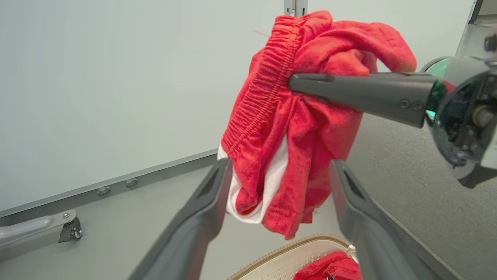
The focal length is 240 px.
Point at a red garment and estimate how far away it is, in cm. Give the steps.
Location: (314, 45)
Edge pixels: (235, 206), (359, 23)
Apparent span = √((359 - 235)² + (206 - 23)²) = 221 px
Actual span ≈ 14.9 cm
Distance = focal length × actual span / apparent span = 240 × 14.9 / 221 = 16.2 cm
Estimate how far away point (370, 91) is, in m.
0.134
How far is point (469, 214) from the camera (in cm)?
40.2
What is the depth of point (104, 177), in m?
0.737
